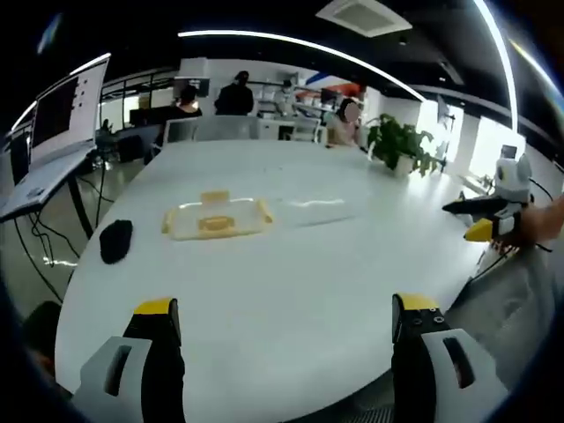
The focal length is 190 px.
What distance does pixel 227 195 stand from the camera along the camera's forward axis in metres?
0.36

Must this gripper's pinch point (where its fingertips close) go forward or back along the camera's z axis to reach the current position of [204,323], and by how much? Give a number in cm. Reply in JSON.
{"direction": "forward", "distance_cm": 3.8}

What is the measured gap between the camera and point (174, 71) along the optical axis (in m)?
3.33

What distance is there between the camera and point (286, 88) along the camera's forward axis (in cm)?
373.8

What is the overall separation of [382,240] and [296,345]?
0.865ft

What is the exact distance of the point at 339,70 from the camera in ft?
12.48

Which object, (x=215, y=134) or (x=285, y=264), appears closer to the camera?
(x=285, y=264)

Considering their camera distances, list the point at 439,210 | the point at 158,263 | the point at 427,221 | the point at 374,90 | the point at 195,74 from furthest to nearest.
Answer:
the point at 374,90
the point at 195,74
the point at 439,210
the point at 427,221
the point at 158,263

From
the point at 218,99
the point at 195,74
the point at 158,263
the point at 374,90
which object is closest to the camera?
the point at 158,263

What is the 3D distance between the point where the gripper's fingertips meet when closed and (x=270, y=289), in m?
0.10

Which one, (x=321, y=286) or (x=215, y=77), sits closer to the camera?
(x=321, y=286)

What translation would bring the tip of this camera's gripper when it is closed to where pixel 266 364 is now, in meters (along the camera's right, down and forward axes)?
(-0.017, 0.094, 0.011)

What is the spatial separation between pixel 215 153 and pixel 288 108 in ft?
11.02

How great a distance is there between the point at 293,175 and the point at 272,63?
469.8cm

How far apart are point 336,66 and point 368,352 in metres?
5.54

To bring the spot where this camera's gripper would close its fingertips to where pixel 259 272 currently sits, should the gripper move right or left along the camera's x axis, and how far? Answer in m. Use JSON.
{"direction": "left", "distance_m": 0.033}

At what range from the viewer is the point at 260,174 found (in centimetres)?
55.8

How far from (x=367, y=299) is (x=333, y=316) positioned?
58 millimetres

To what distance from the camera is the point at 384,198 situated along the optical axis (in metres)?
0.52

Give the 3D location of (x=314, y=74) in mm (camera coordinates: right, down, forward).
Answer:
(718, -3591, 3867)

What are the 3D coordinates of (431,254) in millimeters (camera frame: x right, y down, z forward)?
(305, 87, 301)

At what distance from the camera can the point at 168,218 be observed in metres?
0.31

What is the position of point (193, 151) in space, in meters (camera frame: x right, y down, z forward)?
(-0.436, -0.289, 0.769)

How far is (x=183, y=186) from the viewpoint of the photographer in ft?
1.43

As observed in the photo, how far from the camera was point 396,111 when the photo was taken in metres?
4.42

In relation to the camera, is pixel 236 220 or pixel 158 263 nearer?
pixel 158 263

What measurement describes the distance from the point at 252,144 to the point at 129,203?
75.0cm
